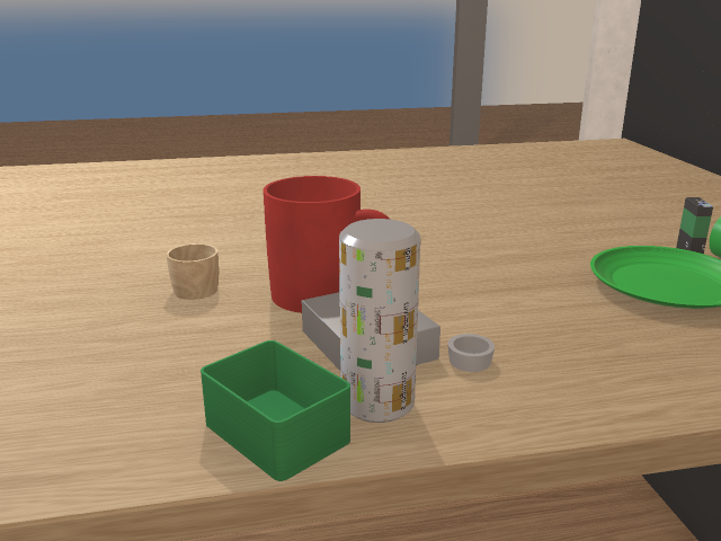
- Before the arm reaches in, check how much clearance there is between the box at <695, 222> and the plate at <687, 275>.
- 11mm
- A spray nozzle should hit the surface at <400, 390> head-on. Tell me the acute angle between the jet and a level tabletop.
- 0 degrees
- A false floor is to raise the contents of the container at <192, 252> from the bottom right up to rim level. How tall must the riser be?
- 35mm
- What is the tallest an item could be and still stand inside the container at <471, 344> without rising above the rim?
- 11mm
